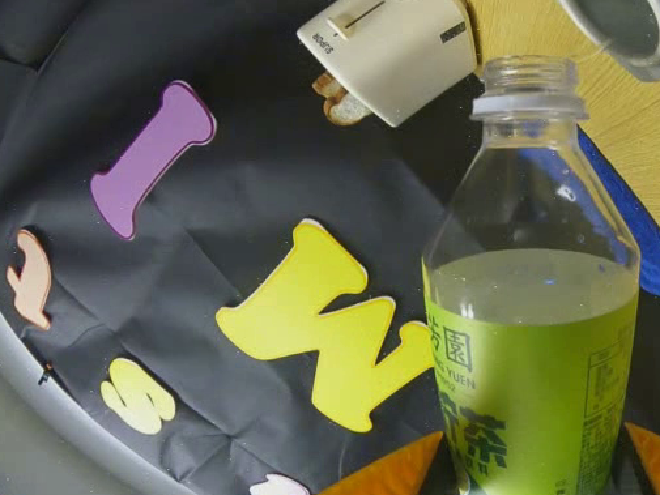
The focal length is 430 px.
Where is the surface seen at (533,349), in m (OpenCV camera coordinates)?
(0.044, 0.026, 0.082)

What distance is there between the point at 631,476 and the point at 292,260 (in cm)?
61.3

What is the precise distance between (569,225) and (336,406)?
73.0 centimetres

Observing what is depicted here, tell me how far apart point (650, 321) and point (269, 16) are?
878 millimetres

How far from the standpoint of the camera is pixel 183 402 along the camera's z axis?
892mm

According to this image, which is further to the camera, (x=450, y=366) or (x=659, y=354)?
(x=659, y=354)

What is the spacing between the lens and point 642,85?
0.20 metres

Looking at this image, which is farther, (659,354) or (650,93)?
(659,354)

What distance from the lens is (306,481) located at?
2.638ft

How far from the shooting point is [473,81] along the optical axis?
0.52m

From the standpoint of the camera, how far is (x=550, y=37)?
0.908 feet

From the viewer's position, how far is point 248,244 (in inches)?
27.27

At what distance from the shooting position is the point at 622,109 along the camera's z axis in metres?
0.26

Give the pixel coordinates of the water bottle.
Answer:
(531, 333)

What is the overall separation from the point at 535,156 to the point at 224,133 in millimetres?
660

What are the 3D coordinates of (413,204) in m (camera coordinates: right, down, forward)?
(0.117, -0.069, 0.581)

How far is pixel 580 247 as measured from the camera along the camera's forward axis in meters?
0.08

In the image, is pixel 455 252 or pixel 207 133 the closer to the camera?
pixel 455 252
